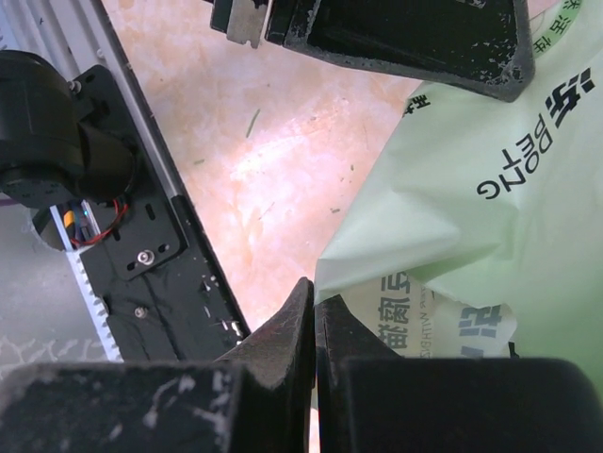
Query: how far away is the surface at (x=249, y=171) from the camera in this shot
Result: The camera is 35.9 centimetres from the surface at (x=249, y=171).
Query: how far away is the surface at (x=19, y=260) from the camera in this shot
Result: The camera is 41.6 centimetres from the surface at (x=19, y=260).
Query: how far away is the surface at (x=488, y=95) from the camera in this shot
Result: The camera is 12.9 centimetres from the surface at (x=488, y=95).
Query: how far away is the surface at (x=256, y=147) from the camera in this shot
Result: The camera is 35.8 centimetres from the surface at (x=256, y=147).
